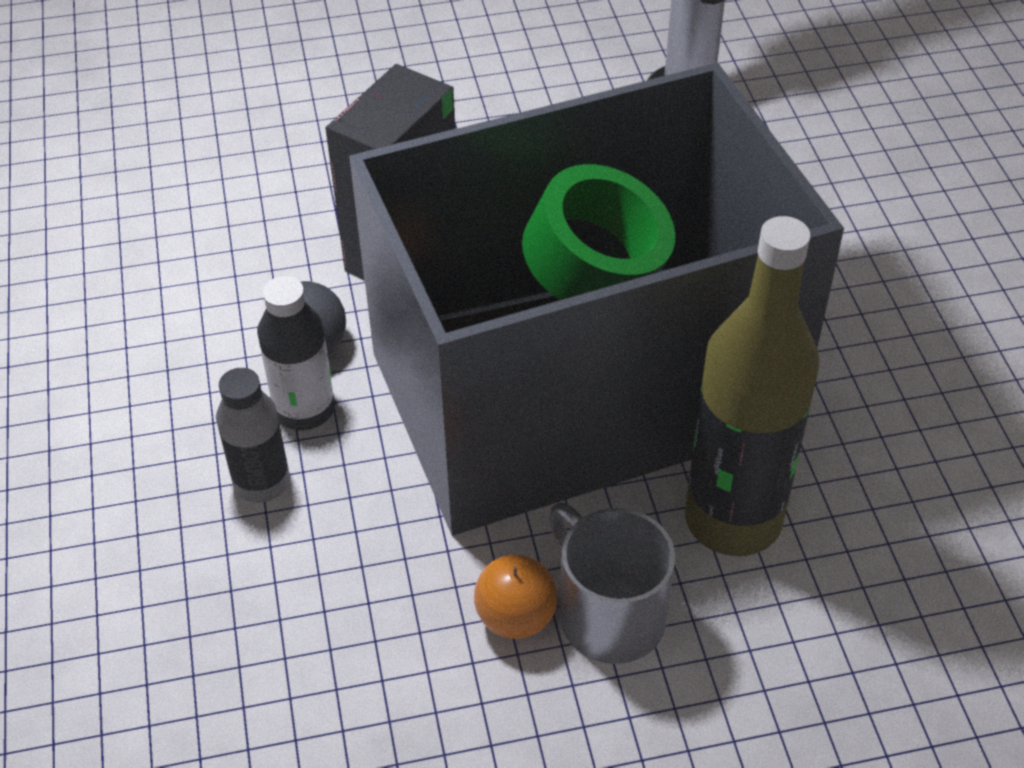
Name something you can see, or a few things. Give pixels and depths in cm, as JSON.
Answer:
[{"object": "mug", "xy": [616, 570], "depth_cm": 110.3}, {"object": "bottle", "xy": [295, 356], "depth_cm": 113.2}]

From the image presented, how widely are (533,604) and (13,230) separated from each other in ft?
2.10

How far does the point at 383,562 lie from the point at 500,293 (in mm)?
262

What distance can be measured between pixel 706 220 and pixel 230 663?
53.1 cm

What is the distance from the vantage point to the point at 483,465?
3.544 ft

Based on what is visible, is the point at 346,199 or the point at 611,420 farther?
the point at 346,199

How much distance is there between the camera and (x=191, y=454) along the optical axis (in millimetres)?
1186

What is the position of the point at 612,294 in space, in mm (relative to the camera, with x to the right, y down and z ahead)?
(67, -60, 992)

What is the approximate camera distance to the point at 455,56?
1516 mm

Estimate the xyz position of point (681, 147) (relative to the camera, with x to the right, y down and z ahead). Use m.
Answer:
(0.137, -0.191, 1.196)

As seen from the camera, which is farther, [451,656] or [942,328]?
[942,328]

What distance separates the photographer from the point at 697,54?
136.9cm

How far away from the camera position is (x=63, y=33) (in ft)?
5.08

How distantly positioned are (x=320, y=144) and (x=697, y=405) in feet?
1.68

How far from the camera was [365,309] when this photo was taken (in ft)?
4.22

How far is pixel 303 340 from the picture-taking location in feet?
3.70

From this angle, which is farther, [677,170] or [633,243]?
[677,170]

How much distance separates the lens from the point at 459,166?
1.12 m
